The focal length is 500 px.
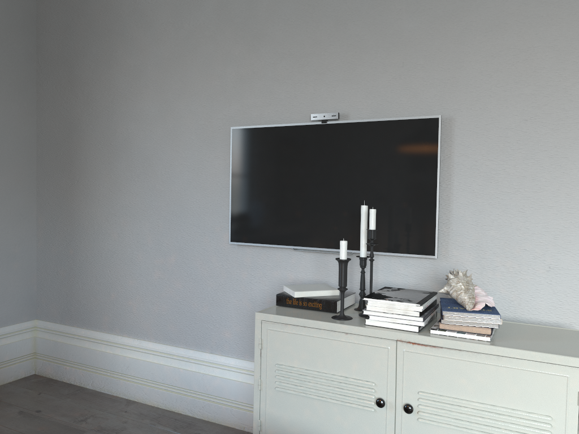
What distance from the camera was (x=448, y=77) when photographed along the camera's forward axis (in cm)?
213

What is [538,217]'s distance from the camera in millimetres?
1988

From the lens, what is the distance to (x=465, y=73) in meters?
2.10

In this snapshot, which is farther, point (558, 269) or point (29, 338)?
point (29, 338)

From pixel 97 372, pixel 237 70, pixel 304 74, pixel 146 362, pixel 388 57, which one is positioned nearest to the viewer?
pixel 388 57

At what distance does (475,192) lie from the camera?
2093 mm

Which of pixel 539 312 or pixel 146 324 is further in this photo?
pixel 146 324

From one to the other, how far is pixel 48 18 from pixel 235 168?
1.80m

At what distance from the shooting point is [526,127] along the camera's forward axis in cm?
200

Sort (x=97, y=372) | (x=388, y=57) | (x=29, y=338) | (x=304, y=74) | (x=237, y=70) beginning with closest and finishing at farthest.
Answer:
(x=388, y=57)
(x=304, y=74)
(x=237, y=70)
(x=97, y=372)
(x=29, y=338)

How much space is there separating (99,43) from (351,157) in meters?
1.82

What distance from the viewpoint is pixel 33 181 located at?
3.35 metres

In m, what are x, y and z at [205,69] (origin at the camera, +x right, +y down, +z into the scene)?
(-0.45, -0.78, 2.71)

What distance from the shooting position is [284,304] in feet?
6.89

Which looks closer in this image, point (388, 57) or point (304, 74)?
point (388, 57)

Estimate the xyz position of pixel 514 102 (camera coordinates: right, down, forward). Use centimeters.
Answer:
(91, -45, 202)

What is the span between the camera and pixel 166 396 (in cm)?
284

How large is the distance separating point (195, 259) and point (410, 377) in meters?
1.44

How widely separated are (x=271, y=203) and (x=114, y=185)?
3.68 feet

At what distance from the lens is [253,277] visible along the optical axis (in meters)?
2.60

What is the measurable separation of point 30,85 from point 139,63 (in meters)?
0.92

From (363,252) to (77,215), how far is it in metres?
2.01

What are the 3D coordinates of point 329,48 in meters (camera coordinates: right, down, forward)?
(0.19, -0.78, 2.38)
